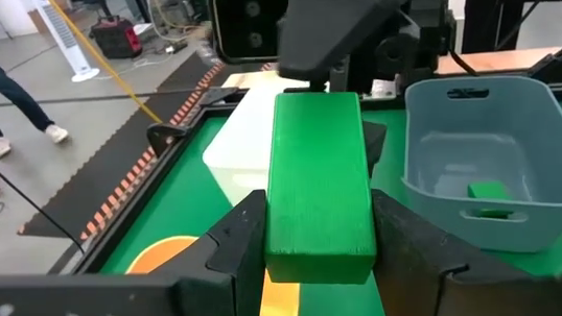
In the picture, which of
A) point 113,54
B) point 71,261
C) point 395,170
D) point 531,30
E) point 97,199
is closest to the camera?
point 395,170

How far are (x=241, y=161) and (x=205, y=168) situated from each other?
155mm

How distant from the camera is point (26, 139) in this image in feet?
8.658

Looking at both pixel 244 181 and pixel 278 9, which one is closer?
pixel 278 9

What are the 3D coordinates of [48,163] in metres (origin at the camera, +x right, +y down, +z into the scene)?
(-1.575, 0.035, 2.284)

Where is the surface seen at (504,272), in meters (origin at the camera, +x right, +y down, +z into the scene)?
(0.039, 0.020, 0.058)

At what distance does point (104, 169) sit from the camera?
2067mm

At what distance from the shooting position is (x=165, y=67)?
3.238 meters

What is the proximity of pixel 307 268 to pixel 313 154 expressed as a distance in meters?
0.033

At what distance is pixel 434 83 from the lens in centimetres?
40.2

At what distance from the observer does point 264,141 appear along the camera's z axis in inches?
15.11

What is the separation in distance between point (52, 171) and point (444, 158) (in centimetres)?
244.7

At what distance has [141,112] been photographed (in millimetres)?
2582

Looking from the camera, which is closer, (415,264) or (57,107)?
(415,264)

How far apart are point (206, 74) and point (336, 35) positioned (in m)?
2.951

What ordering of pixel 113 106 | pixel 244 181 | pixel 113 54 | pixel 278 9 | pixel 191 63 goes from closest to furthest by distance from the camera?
pixel 278 9, pixel 244 181, pixel 113 106, pixel 191 63, pixel 113 54

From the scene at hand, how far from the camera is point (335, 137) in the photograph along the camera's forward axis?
0.352 feet

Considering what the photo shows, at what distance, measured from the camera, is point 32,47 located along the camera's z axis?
15.186ft

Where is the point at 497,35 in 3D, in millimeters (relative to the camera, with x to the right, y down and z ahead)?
(513, -289, 786)

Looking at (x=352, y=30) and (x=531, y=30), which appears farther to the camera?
(x=531, y=30)

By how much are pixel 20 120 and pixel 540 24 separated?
4.222 m

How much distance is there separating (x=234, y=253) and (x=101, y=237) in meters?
0.407

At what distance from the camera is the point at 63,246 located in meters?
1.636
